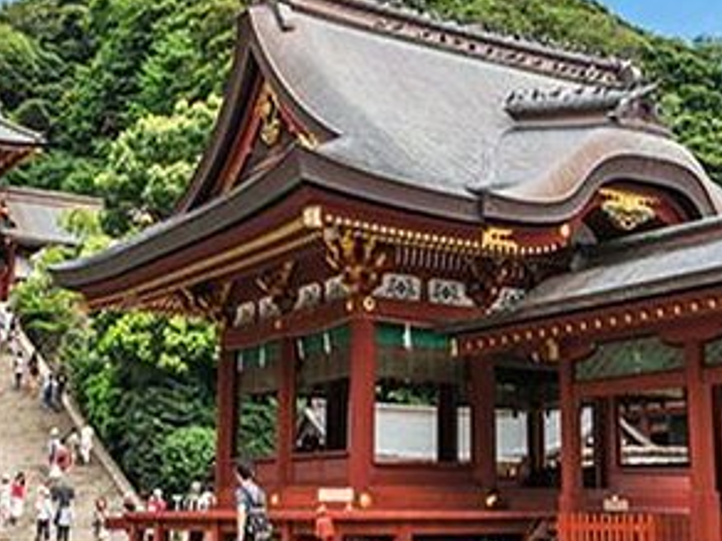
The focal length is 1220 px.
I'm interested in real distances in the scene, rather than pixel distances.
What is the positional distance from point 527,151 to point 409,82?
2.72 metres

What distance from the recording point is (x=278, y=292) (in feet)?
52.0

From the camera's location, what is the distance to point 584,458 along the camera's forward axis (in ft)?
50.4

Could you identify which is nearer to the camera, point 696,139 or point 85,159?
point 696,139

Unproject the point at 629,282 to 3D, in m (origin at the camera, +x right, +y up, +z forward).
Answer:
(2.70, -0.12, 12.27)

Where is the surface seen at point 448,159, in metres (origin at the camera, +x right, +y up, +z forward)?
(1.09, 1.38, 15.08)

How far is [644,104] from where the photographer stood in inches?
625

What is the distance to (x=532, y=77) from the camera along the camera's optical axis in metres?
19.7

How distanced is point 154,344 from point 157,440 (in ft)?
7.38

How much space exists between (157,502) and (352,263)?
13654 millimetres

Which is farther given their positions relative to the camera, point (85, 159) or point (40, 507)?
point (85, 159)

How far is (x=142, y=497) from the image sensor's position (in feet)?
94.7

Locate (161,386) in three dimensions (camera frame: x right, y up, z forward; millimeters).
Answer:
(-4797, -2788, 29956)

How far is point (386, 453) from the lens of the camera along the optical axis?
48.3 ft

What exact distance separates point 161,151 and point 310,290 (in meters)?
20.0

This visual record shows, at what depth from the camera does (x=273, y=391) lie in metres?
16.7

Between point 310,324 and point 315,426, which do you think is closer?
point 310,324

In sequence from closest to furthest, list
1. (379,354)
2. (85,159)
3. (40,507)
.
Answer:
(379,354)
(40,507)
(85,159)

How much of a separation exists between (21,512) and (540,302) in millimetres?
17224

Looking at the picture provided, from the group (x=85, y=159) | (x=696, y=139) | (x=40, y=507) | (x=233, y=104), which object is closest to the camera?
(x=233, y=104)

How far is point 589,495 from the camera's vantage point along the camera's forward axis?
14.0m

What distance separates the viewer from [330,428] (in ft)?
57.9

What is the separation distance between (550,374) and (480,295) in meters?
1.49
